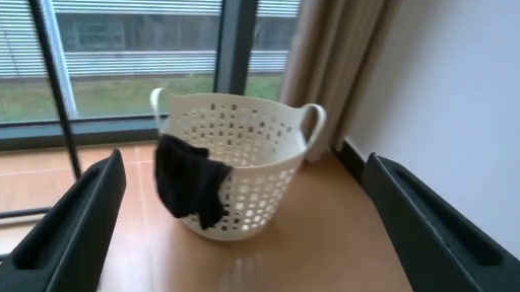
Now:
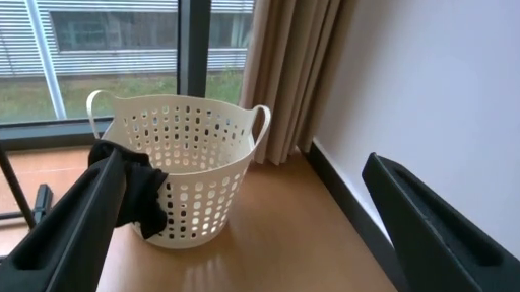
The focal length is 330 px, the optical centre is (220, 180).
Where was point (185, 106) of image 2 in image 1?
[232, 105]
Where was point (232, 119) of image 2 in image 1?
[278, 117]
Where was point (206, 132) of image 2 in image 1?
[250, 129]
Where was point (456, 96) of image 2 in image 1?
[507, 98]
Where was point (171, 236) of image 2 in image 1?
[223, 228]
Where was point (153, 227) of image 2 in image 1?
[212, 218]
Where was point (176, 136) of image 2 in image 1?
[220, 133]
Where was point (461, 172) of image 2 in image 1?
[509, 172]
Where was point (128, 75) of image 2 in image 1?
[167, 73]
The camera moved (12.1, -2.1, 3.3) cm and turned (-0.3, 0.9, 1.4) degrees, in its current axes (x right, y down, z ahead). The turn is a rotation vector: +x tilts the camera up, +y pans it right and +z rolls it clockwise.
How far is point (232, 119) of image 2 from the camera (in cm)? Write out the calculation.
Match in image 1: (278, 117)
Lens distortion: small
With the camera's turn undone = (278, 117) rotated by (0.3, -0.9, -1.4) degrees = (271, 114)
Parallax in x = 271 − 232 = 39 px
Pixels from centre = 271 − 220 = 51 px
Depth = (focal length × move right − pixels from centre × move ahead) / parallax = (330 × 12.1 − 51 × 3.3) / 39 = (3993 − 168.3) / 39 = 3824.7 / 39 = 98.1 cm
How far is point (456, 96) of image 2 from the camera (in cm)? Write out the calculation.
Match in image 1: (507, 98)
Lens distortion: too large to triangulate
Depth by eye ≈ 74.3 cm
